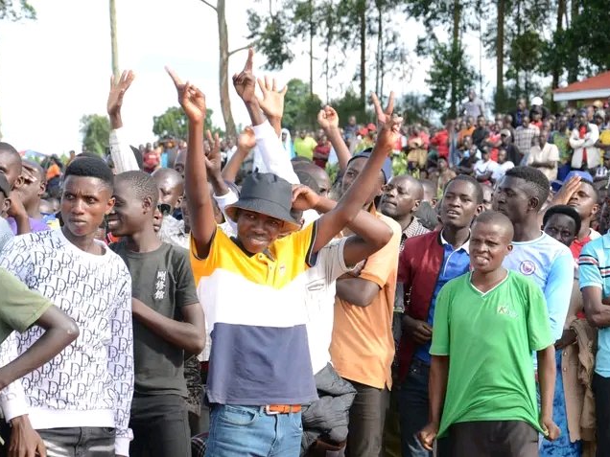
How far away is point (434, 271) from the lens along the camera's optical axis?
5.36 m

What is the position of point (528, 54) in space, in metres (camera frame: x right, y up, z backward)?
(9.52, 7.42, -37.87)

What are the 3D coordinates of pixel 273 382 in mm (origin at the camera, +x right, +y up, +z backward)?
(-125, -618, -3569)

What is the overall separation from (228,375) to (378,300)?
1634 millimetres

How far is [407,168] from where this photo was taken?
20.3 metres

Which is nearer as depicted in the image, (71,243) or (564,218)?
(71,243)

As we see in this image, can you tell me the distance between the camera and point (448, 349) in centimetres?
485

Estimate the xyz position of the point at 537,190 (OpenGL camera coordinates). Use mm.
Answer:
(1456, 240, -5576)

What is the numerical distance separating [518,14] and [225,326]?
3859cm

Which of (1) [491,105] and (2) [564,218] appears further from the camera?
(1) [491,105]

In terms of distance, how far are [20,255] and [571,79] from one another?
35.4 m

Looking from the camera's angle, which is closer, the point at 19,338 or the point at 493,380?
the point at 19,338

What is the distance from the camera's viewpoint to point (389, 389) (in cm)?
523

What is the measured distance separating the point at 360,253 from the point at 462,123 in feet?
64.8

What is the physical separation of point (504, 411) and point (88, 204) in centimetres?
237

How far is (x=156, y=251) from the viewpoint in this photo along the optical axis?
443 centimetres

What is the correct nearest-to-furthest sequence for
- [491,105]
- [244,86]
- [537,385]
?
1. [244,86]
2. [537,385]
3. [491,105]

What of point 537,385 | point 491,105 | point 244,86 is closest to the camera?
point 244,86

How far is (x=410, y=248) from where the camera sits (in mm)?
5568

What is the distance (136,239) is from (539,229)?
8.23 feet

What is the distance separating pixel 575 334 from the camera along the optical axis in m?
5.61

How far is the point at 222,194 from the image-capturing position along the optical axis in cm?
502

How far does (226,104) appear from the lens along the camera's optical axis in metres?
23.5
